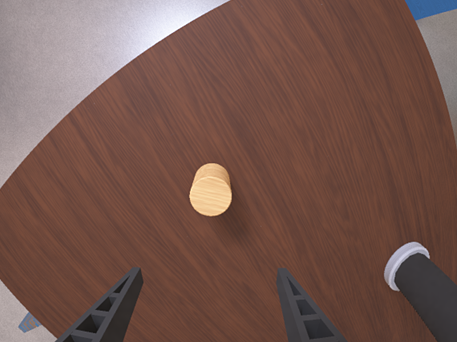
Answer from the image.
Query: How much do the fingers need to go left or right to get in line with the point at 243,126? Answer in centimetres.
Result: Approximately 2.8 centimetres to the right.
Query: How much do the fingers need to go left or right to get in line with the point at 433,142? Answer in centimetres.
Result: Approximately 31.6 centimetres to the right.
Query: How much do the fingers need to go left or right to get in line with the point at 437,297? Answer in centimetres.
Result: Approximately 29.1 centimetres to the right.
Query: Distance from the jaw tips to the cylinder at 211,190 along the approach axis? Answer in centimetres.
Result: It's 13.4 centimetres.
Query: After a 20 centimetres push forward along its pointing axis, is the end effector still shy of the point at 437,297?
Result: no
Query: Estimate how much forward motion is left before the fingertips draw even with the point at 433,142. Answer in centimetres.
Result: 20.2 centimetres.
